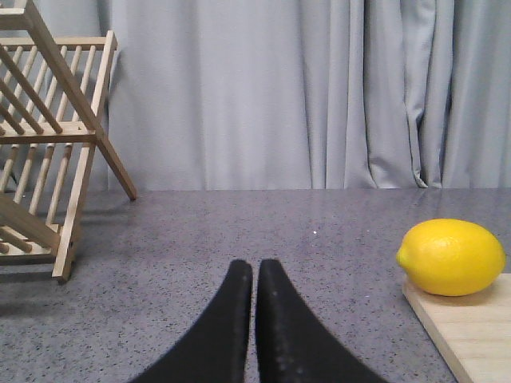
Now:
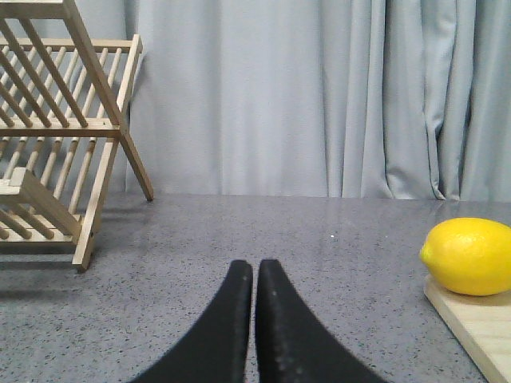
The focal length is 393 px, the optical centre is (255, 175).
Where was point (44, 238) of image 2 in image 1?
[22, 252]
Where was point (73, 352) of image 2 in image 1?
[54, 372]
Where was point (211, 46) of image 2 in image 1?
[188, 40]
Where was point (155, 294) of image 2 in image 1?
[136, 304]
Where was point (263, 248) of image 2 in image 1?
[245, 249]
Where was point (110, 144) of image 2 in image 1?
[87, 148]
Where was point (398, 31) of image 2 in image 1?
[378, 20]
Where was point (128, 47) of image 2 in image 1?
[102, 44]
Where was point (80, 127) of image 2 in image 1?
[54, 133]
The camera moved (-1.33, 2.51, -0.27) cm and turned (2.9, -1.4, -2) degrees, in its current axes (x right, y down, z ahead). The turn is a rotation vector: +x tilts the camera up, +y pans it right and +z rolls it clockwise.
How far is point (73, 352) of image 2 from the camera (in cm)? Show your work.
Match in image 1: (54, 372)
Lens distortion: small
Without the rotation = (54, 372) rotated by (-2.9, 1.4, 2) degrees = (54, 388)
Shift in y = 388 − 352 = 36 px
Pixels from centre = 388 − 175 = 213 px
Depth = (focal length × move down − pixels from centre × move ahead) ÷ shift = (393 × 2.51 − 213 × (-0.27)) ÷ 36 = (986.43 − (-57.51)) ÷ 36 = 1043.94 ÷ 36 = 29.0 cm
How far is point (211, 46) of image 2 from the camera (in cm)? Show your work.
Match in image 1: (188, 40)
Lens distortion: small
Without the rotation = (188, 40) rotated by (-2.9, 1.4, 2) degrees = (203, 60)
Shift in y = 60 − 46 = 14 px
Pixels from centre = 60 − 175 = -115 px
Depth = (focal length × move down − pixels from centre × move ahead) ÷ shift = (393 × 2.51 − (-115) × (-0.27)) ÷ 14 = (986.43 − 31.05) ÷ 14 = 955.38 ÷ 14 = 68.2 cm
